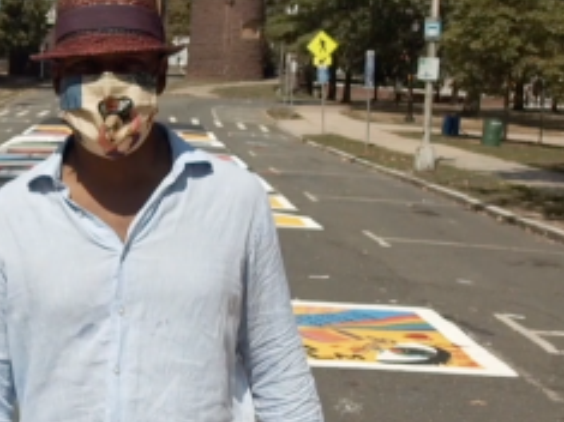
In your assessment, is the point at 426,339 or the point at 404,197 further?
the point at 404,197

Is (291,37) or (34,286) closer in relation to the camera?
(34,286)

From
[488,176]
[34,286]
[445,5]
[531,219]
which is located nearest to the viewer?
[34,286]

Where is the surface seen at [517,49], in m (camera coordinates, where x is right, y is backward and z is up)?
(6.85, -37.90, 4.77)

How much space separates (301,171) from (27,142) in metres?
8.44

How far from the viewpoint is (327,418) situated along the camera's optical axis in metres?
7.16

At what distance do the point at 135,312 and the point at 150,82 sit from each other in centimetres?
50

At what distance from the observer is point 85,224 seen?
8.26 ft

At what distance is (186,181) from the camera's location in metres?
2.61

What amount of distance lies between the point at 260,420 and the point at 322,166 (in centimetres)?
2592

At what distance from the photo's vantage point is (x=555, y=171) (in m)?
29.0

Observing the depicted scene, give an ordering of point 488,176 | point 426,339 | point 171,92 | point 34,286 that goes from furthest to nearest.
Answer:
1. point 171,92
2. point 488,176
3. point 426,339
4. point 34,286

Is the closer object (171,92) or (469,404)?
(469,404)

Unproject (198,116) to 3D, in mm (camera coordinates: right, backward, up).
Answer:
(-3506, -52203, 3963)

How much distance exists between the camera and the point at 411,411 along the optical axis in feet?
24.2

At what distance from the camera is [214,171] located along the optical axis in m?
2.66

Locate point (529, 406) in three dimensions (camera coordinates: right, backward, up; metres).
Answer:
(1.45, -7.69, -1.16)

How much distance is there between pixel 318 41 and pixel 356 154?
5295 mm

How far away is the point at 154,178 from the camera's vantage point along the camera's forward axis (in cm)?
266

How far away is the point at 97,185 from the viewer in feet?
8.65

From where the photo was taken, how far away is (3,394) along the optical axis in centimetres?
262

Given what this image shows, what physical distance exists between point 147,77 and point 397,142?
117 ft

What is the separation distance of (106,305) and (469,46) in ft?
121
